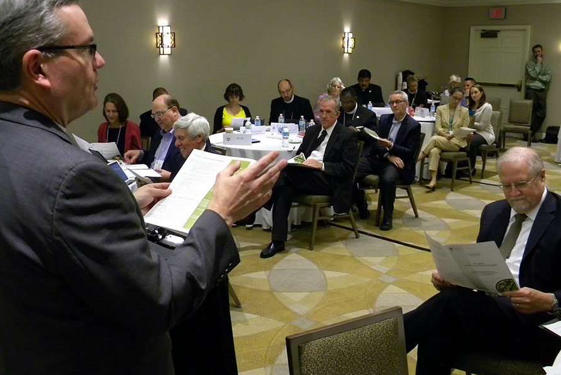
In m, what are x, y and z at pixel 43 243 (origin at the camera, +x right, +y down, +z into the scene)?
(-0.39, 0.09, 0.87)

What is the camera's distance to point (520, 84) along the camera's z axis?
12276 millimetres

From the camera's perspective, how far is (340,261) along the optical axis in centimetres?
471

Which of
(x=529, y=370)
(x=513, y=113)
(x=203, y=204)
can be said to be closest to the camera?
(x=203, y=204)

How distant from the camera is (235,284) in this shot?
4.21m

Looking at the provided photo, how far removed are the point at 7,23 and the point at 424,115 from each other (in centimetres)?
796

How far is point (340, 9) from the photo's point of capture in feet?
34.3

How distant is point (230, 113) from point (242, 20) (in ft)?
7.11

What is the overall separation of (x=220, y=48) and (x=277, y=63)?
128 cm

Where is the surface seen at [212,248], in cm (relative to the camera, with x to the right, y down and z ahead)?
(-14, 12, 109)

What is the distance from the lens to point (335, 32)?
1043 cm

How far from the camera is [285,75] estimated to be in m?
9.61

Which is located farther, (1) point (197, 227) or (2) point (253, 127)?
(2) point (253, 127)

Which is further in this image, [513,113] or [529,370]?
[513,113]

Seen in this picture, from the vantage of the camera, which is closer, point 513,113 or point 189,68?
point 189,68

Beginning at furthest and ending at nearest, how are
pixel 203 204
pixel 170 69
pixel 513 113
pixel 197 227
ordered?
pixel 513 113
pixel 170 69
pixel 203 204
pixel 197 227

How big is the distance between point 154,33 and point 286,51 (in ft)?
8.76

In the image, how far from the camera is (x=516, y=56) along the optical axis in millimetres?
12357

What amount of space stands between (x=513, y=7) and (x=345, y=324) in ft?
41.6

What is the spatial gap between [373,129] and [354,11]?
504 cm

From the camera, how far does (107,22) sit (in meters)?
7.17

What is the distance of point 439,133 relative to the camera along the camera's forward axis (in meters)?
7.52

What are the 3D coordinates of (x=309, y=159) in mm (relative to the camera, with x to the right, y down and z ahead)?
(269, -259, 4997)
